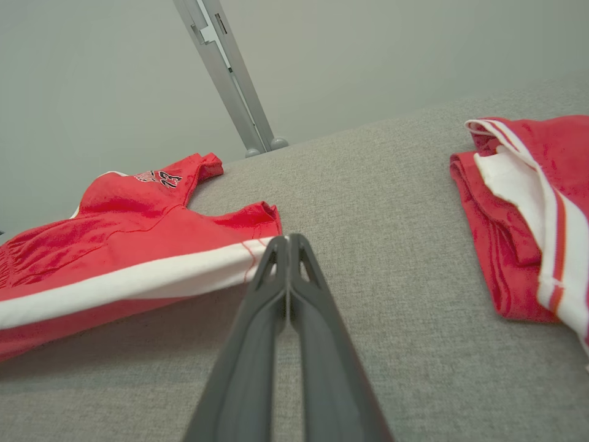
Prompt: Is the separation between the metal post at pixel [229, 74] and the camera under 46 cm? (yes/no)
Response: no

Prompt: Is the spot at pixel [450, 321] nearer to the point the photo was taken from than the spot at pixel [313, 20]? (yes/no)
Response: yes

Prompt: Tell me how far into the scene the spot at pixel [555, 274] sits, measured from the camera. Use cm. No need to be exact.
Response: 13

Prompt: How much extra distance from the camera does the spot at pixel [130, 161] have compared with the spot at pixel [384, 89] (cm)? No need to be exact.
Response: 14

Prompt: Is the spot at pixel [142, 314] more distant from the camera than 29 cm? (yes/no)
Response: no

